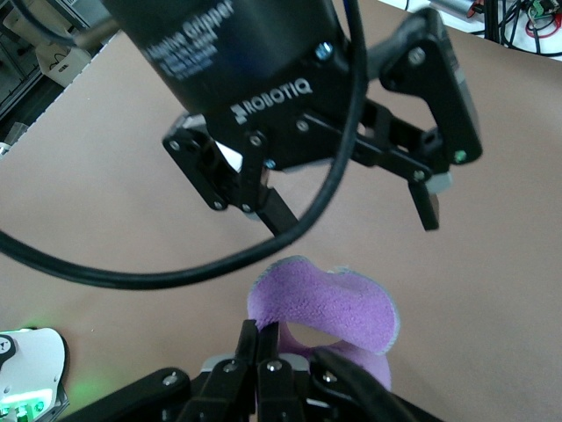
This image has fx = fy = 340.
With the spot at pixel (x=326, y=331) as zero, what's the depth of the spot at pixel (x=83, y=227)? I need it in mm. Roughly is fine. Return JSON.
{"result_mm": 604}

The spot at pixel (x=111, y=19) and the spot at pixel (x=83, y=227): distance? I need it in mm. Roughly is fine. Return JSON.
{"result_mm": 718}

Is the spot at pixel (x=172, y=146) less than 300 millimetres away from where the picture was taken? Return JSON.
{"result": true}

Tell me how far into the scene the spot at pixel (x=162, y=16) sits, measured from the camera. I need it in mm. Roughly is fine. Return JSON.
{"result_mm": 129}

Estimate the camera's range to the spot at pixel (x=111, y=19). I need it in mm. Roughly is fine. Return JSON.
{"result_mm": 163}

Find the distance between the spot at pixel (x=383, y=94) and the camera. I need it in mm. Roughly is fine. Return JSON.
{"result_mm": 621}

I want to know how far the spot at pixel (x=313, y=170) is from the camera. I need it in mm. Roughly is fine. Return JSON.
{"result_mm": 619}

